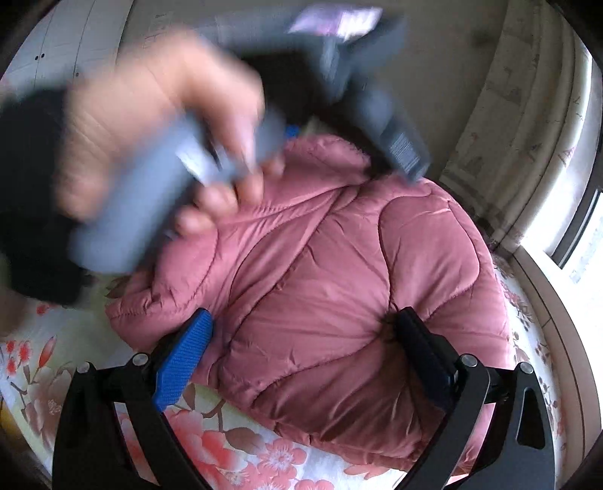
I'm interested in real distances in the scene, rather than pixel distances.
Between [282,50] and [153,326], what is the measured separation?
0.391 ft

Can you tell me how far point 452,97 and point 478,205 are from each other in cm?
61.1

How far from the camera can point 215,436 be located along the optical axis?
102 millimetres

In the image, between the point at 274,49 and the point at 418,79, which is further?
the point at 418,79

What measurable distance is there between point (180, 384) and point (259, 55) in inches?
5.10

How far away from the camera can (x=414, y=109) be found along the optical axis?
2.897 feet

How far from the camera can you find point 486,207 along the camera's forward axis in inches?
22.81

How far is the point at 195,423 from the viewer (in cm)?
10.5

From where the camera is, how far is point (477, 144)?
646 millimetres

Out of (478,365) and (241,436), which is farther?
(241,436)

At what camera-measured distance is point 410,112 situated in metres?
0.894

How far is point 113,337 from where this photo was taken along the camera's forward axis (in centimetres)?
11.9

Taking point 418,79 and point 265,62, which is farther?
point 418,79

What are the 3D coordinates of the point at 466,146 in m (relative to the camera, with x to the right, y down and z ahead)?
(0.646, -0.407, 0.696)

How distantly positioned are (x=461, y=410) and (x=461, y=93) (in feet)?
4.178

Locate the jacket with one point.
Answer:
[320, 264]

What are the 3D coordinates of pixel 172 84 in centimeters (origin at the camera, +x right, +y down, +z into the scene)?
(-4.2, -5.3, 5.3)

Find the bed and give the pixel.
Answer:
(234,448)

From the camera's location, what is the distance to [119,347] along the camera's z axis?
4.59 inches
